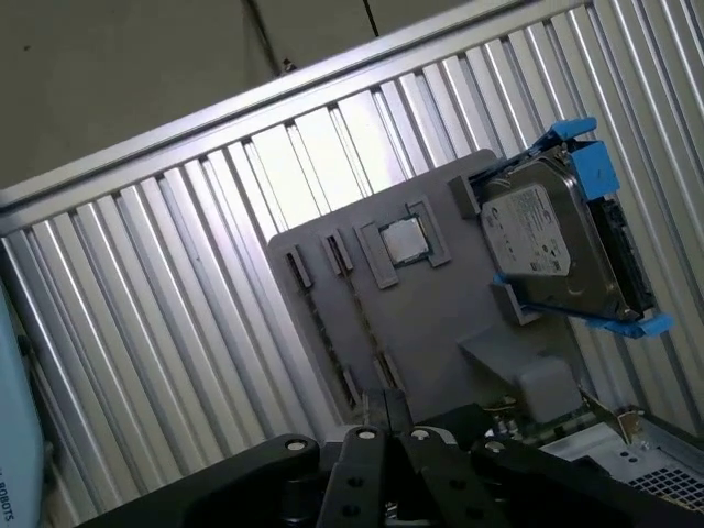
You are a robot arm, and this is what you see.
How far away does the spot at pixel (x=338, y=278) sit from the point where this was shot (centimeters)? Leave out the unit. 36.2
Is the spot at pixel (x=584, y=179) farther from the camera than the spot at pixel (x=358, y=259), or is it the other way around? spot at pixel (x=358, y=259)
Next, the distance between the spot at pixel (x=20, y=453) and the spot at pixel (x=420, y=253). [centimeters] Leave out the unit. 34.6
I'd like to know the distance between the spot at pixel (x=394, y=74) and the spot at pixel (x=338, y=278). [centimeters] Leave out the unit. 17.9
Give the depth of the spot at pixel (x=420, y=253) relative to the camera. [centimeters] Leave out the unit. 35.6
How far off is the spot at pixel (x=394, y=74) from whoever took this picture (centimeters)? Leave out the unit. 36.5
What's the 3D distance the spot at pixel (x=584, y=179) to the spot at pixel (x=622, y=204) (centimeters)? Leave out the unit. 20.1
